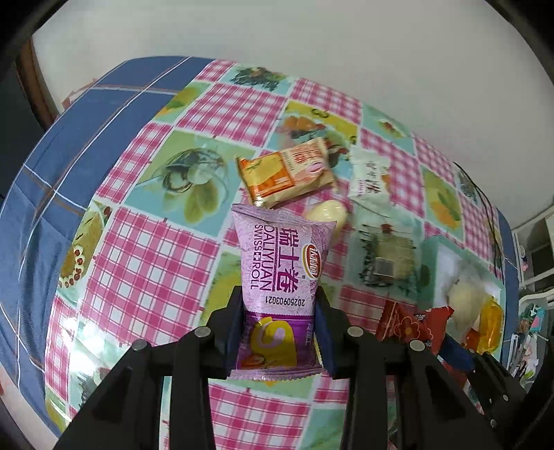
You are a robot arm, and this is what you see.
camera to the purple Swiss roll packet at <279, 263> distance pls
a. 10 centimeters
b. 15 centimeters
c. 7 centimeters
a
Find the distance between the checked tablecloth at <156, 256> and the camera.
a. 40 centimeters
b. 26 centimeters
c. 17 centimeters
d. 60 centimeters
c
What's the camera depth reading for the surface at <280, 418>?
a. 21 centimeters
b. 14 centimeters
b
